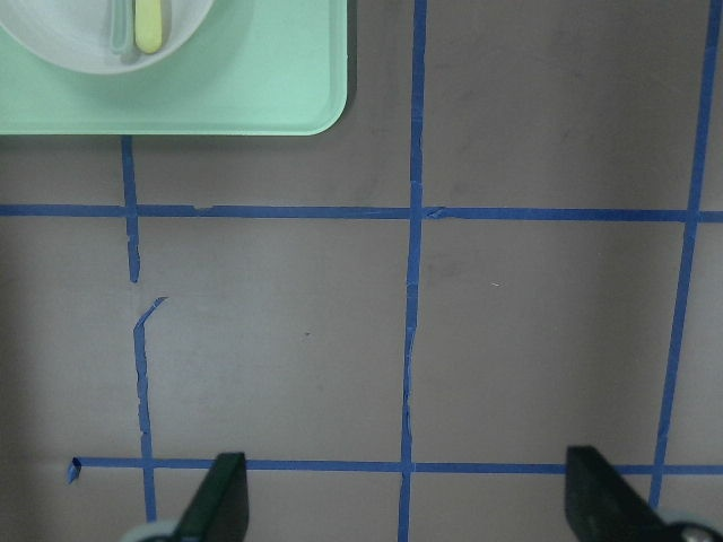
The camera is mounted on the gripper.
- The plate at (66,33) — depth? Roughly is fine. Use a full sentence.
- The z-distance from the camera to the plate at (66,33) is 0.42 m.
- L/R offset to the plate at (66,33) from the tips? Roughly is fine. Use a full sentence.
- The TCP must translate sideways to align with the plate at (66,33), by 0.25 m to the left.
- Please tell me how far I should go up or down in the gripper's own frame to center on the plate at (66,33). Roughly is fine. Use a full sentence.
- In the gripper frame, the plate at (66,33)'s up/down displacement from the approach line is 0.22 m up.
